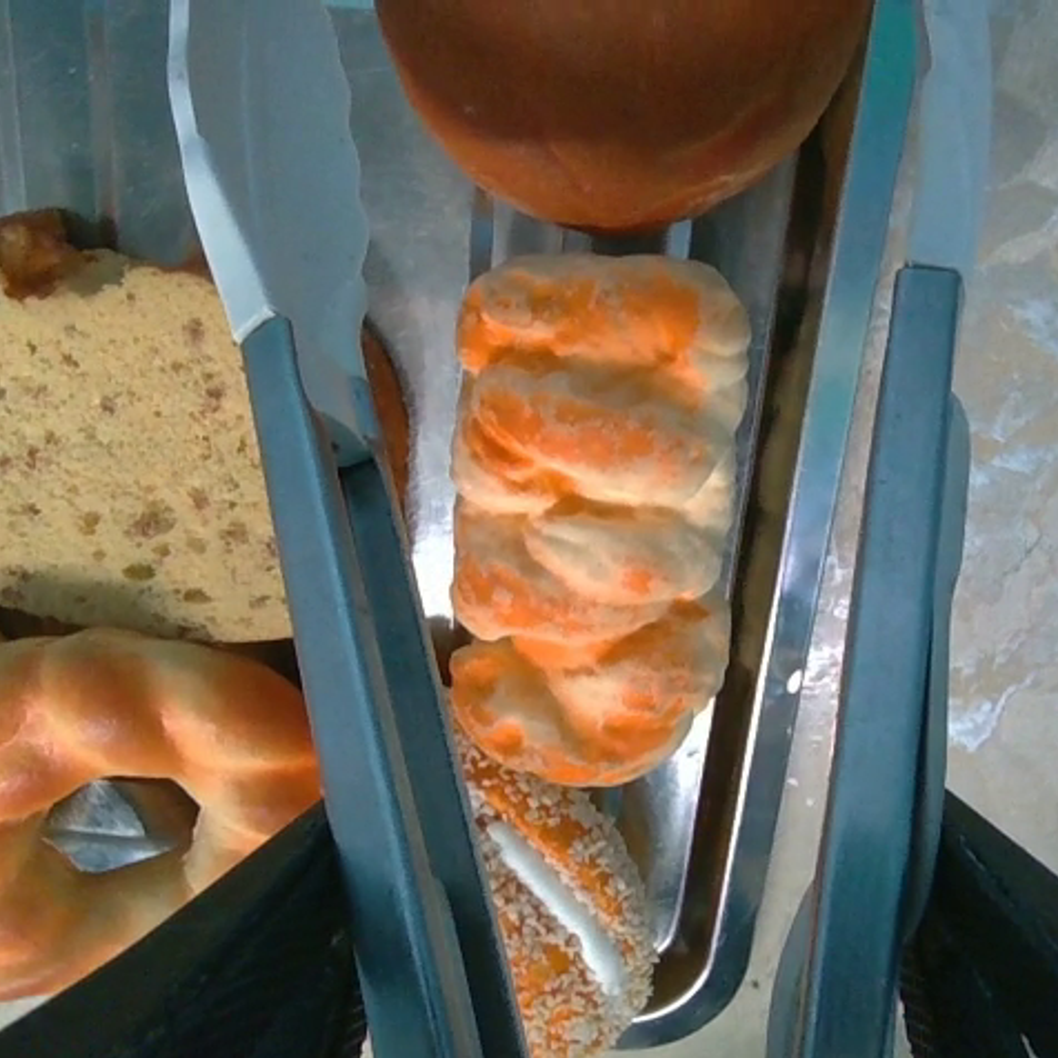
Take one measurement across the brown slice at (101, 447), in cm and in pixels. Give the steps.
Real size: about 8.4 cm
Endpoints: (101, 250), (101, 623)
Size in the image = 623 - 250 = 373 px
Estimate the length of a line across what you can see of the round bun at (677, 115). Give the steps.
Real size: about 7.4 cm
Endpoints: (421, 115), (819, 115)
Size in the image = 819 - 421 = 398 px
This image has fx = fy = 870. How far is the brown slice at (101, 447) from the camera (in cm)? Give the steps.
Distance = focal length * real size / size in the image = 870 * 8.4 / 373 = 19.6 cm
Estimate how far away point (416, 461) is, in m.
0.211
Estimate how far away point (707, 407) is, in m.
0.167
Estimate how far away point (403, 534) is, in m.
0.091
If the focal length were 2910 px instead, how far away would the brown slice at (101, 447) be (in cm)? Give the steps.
Distance = focal length * real size / size in the image = 2910 * 8.4 / 373 = 65.5 cm
